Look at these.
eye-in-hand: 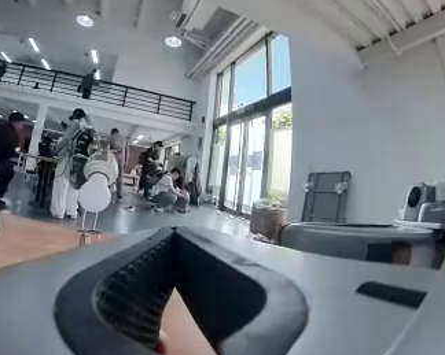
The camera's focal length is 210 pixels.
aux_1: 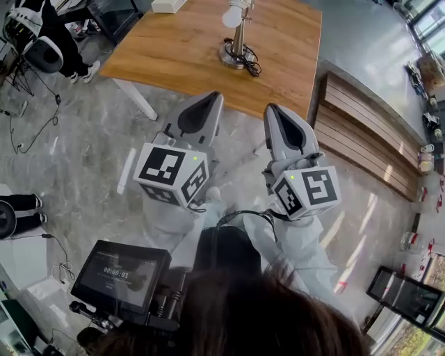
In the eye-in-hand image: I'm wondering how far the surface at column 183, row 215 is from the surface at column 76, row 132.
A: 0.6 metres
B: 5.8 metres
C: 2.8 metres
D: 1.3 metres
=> C: 2.8 metres
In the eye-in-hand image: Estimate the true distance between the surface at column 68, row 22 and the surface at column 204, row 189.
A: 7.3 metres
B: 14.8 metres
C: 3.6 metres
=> A: 7.3 metres
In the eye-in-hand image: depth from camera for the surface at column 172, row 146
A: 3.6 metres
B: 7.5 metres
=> B: 7.5 metres
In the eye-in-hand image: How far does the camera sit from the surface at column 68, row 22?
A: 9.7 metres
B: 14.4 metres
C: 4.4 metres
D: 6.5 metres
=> C: 4.4 metres
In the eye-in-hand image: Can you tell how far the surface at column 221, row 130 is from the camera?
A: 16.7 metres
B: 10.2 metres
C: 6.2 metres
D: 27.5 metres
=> C: 6.2 metres
